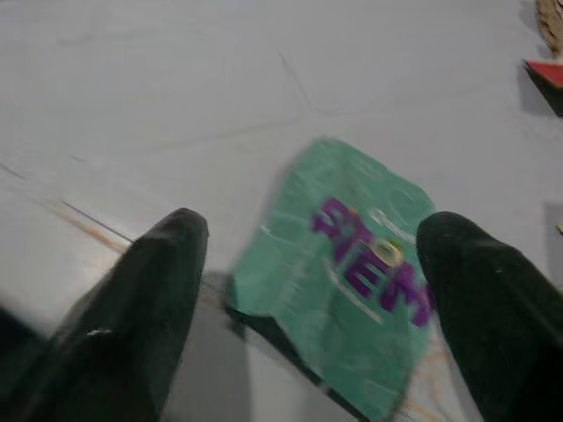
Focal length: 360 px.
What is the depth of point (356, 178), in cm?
14.3
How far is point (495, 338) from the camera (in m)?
0.065
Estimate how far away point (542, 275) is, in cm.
6.6
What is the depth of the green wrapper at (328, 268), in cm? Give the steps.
Actual size ≈ 6.6 cm
Endpoints: (256, 229), (430, 324)
Apparent size = √((430 - 256)² + (324 - 229)²) = 198 px
Depth = focal length · actual size / apparent size = 360 · 6.6 / 198 = 12.0 cm
